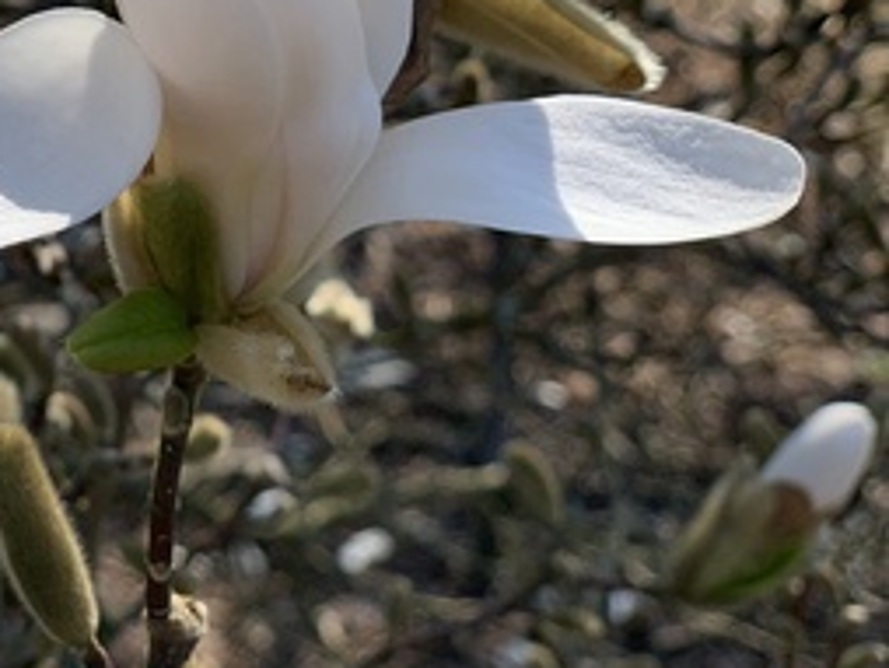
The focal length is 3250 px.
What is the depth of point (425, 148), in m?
0.383
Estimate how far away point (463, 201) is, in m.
0.371
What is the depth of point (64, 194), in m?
0.362
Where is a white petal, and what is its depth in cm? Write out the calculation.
Location: (575, 173)
Endpoints: (362, 173), (803, 173)
Apparent size = 803 − 362 = 441 px
Physical size ≈ 5.1 cm
Depth = focal length × physical size ÷ apparent size = 3250 × 5.1 ÷ 441 = 37.6 cm
